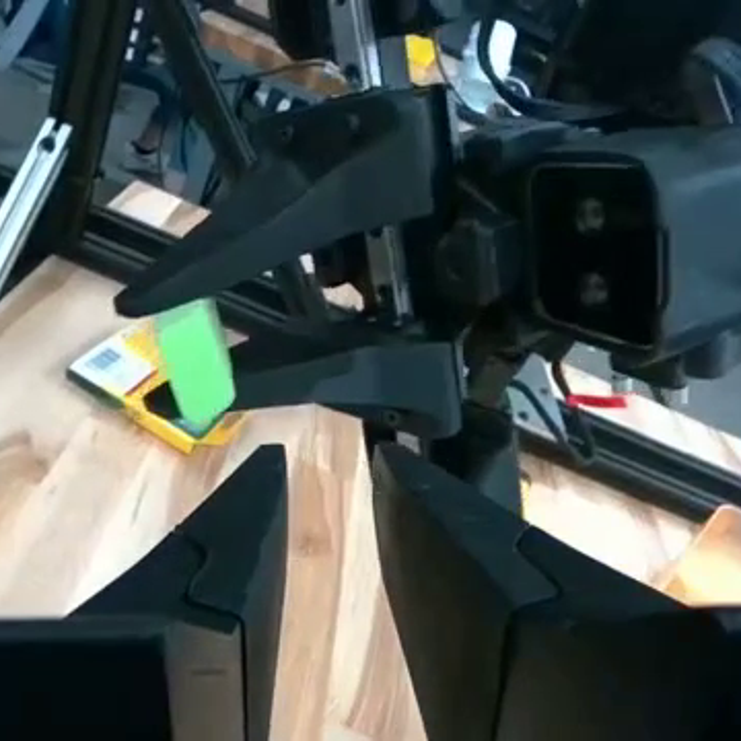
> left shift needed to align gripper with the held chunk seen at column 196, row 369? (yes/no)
Yes.
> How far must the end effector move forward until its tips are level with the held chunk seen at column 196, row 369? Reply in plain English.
It's 3.1 centimetres.
